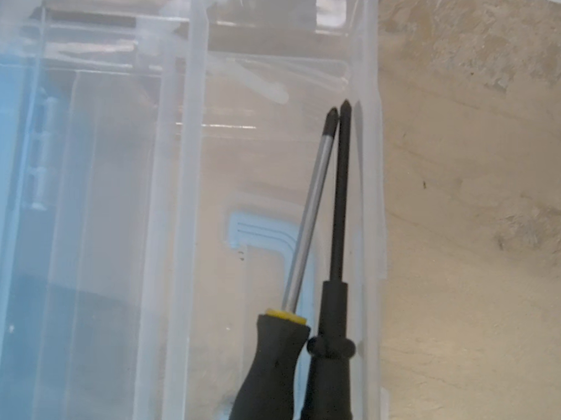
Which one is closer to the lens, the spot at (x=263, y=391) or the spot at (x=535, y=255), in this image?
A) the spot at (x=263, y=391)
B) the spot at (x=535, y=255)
A) the spot at (x=263, y=391)

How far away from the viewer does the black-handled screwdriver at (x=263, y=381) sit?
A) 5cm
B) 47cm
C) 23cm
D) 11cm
D) 11cm

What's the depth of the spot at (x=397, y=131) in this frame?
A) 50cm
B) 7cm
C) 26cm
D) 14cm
C) 26cm

